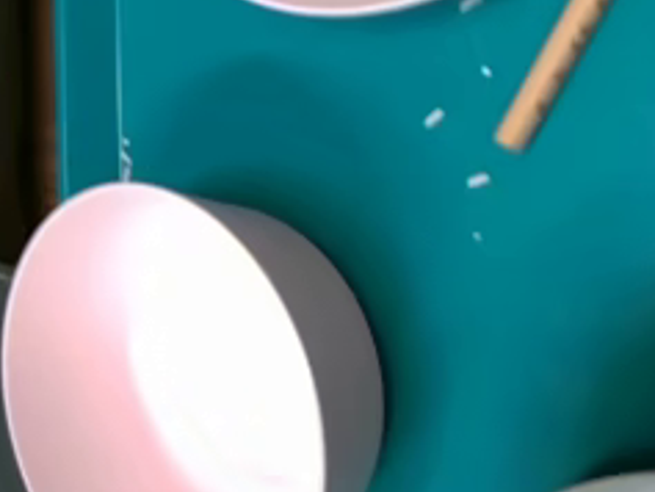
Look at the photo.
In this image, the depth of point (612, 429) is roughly 8.4 inches.
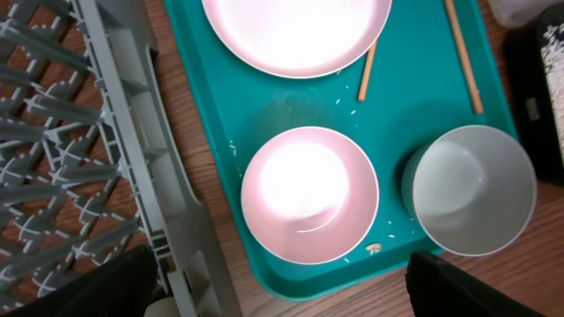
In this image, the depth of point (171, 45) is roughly 11.2 inches.
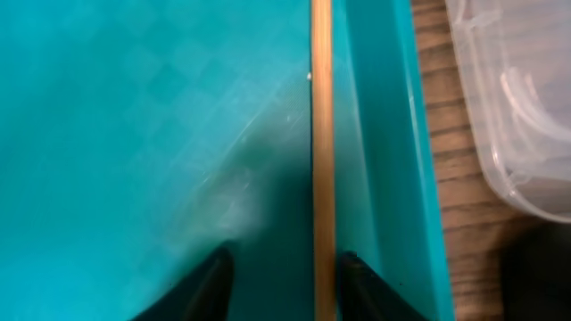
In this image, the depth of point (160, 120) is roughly 3.9 inches.
